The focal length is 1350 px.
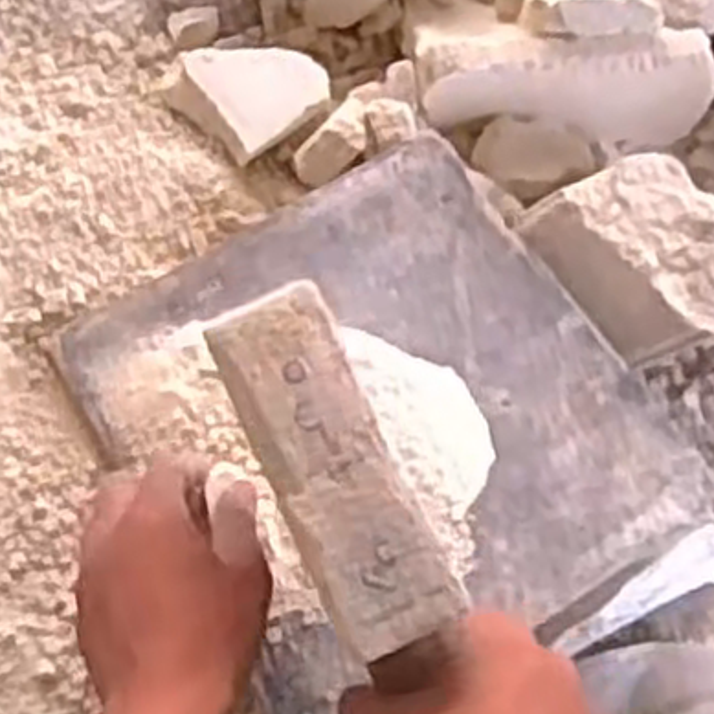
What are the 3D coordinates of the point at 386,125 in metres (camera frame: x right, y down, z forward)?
(0.017, -0.132, 0.767)

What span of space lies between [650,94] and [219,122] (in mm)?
251

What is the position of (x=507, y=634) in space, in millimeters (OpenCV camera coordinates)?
(57, 107, 559)

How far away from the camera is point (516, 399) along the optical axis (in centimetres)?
69.9

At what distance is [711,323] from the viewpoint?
2.352 ft

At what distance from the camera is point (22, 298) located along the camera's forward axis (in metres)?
0.686

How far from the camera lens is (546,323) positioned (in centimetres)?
71.8

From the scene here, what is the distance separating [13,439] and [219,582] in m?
0.160

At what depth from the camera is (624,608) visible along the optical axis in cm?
72.9

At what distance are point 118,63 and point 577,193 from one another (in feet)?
0.916

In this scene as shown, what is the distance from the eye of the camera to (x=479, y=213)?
735mm

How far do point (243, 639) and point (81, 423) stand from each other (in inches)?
6.55

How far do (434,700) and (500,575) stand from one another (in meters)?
0.134

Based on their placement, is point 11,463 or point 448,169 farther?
point 448,169

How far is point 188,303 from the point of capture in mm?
693

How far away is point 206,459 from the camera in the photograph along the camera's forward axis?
65.7cm

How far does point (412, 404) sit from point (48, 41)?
1.042 ft

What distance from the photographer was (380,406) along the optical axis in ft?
2.259

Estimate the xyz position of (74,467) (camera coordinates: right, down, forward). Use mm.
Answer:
(-140, 55, 668)
